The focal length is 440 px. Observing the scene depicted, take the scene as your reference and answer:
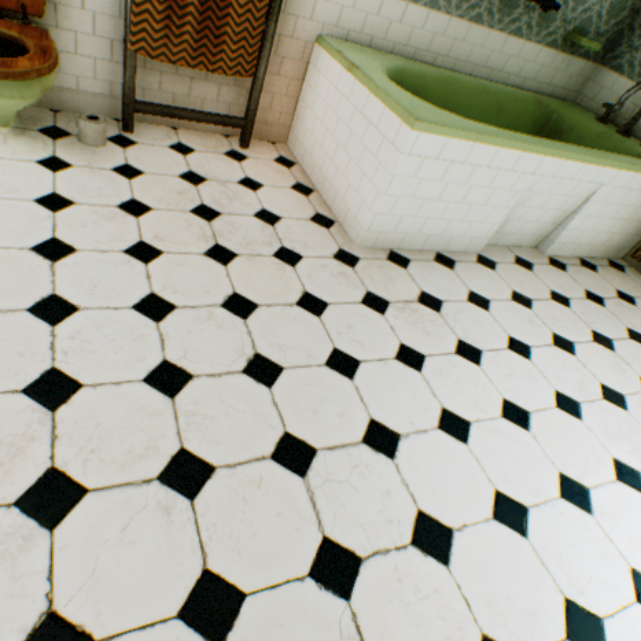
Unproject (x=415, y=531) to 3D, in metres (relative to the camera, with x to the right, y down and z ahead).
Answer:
(0.34, 0.77, 1.62)

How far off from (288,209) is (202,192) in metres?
0.59

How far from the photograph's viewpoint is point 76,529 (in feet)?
4.03

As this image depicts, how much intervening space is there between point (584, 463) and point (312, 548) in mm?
1486

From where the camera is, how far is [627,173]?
11.5 ft

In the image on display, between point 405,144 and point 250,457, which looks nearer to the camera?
point 250,457

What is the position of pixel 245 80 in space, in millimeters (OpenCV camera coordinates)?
(-587, -1813, 3326)

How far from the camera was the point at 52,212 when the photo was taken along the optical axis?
2.19m

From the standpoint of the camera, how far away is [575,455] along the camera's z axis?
2220 millimetres

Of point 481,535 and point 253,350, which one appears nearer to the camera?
point 481,535

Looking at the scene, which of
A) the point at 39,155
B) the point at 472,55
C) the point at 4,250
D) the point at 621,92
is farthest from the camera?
the point at 621,92

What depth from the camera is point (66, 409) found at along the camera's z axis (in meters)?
1.47

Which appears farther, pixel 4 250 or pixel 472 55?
pixel 472 55

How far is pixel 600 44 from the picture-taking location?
4.13 m

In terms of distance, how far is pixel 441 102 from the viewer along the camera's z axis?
3.89 meters

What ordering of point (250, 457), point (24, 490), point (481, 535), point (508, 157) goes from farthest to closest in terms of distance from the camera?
point (508, 157), point (481, 535), point (250, 457), point (24, 490)

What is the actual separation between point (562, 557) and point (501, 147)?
2.24 meters

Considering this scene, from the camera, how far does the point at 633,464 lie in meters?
2.31

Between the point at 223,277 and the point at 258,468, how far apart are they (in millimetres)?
1072

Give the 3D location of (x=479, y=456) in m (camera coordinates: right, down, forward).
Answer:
(0.69, 0.60, 2.00)

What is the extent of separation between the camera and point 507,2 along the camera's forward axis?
372 cm

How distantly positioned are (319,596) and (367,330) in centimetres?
132

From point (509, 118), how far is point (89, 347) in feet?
13.9
